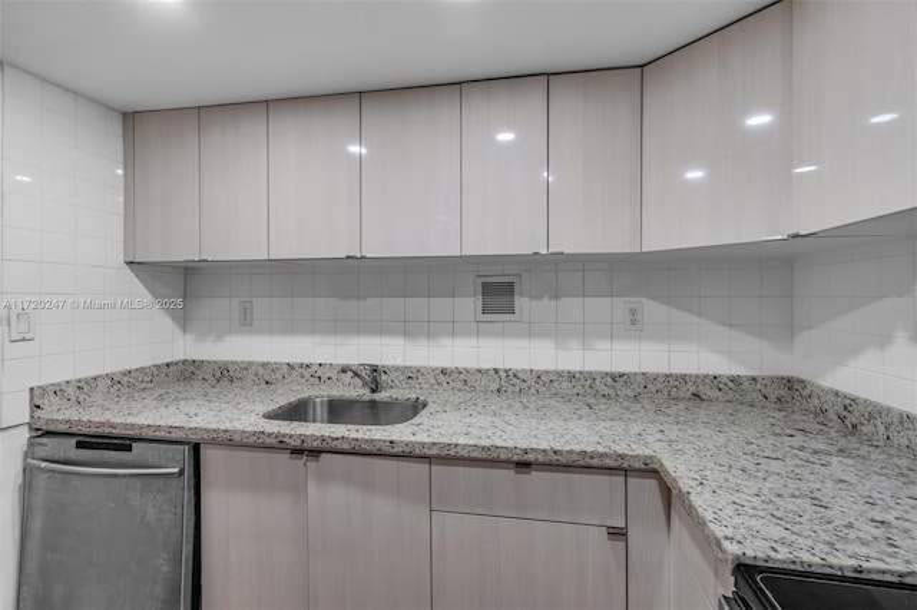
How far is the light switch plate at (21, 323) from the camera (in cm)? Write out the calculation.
Opposite edges: (21, 310), (21, 341)
True size ≈ 11.3 cm
Apparent size = 341 − 310 = 31 px
Focal length ≈ 440 px
Distance from the camera = focal length × true size ÷ apparent size = 440 × 11.3 ÷ 31 = 160.4 cm
